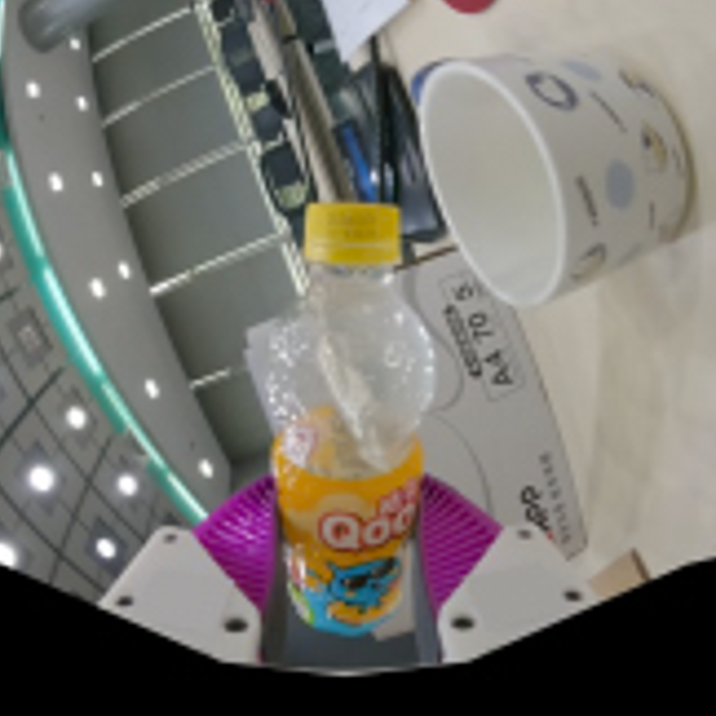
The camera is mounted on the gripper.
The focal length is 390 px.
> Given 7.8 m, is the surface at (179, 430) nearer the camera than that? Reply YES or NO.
YES
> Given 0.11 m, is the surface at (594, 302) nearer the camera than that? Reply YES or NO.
NO
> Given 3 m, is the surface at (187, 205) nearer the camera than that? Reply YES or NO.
NO
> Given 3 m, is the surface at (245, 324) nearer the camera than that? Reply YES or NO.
NO
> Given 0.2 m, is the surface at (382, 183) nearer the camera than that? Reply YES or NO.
NO
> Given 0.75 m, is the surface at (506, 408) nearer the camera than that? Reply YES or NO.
YES
